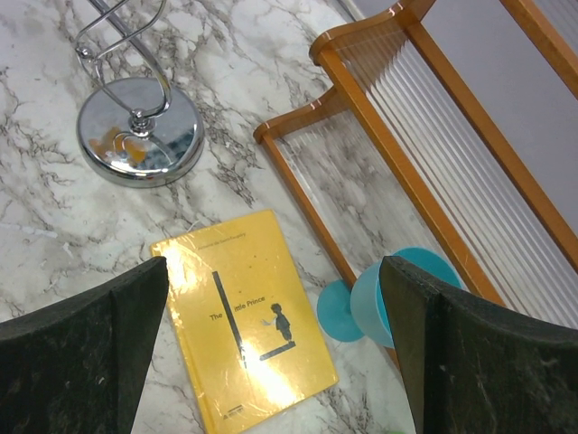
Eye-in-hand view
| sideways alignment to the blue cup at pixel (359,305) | 6.8 centimeters to the right |
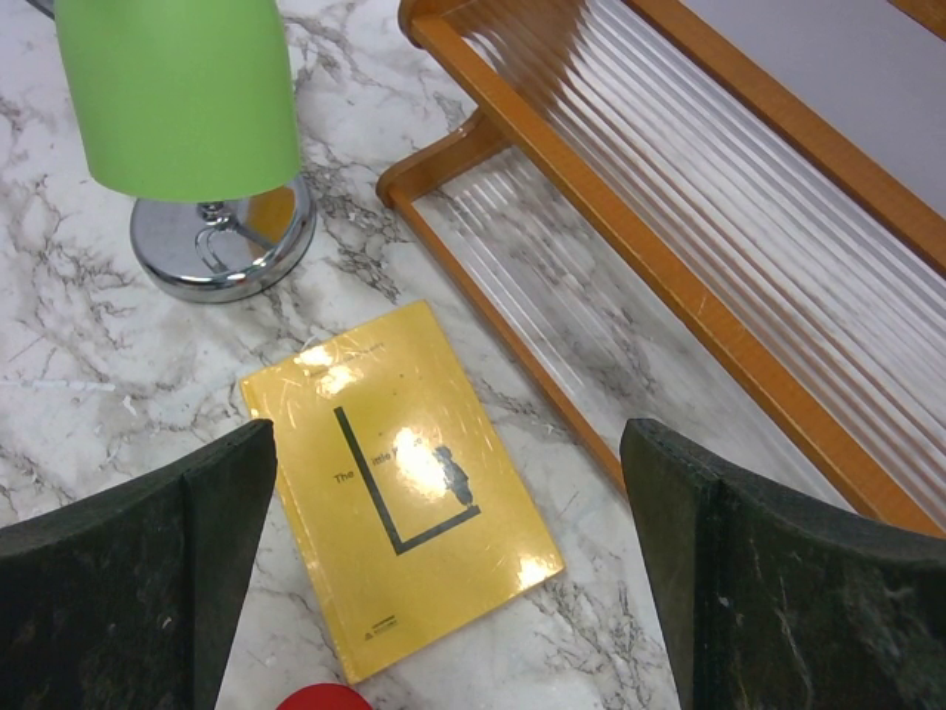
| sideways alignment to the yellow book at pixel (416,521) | 3.1 centimeters to the left |
